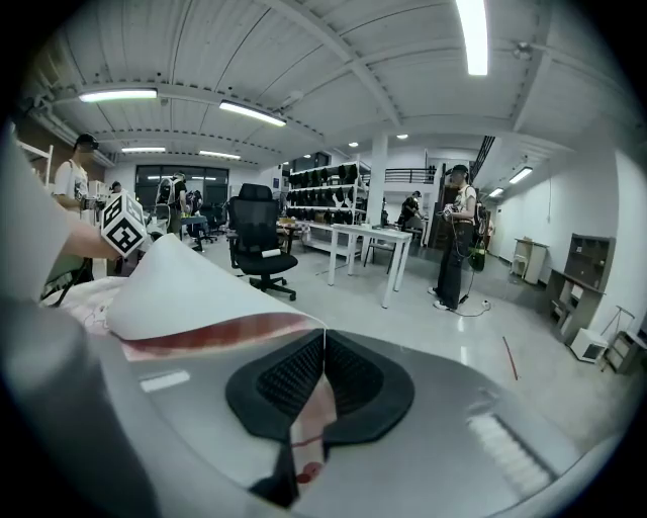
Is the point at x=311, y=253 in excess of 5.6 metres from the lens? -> no
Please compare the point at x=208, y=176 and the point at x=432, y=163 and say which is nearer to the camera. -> point at x=208, y=176
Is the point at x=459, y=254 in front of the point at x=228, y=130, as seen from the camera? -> yes
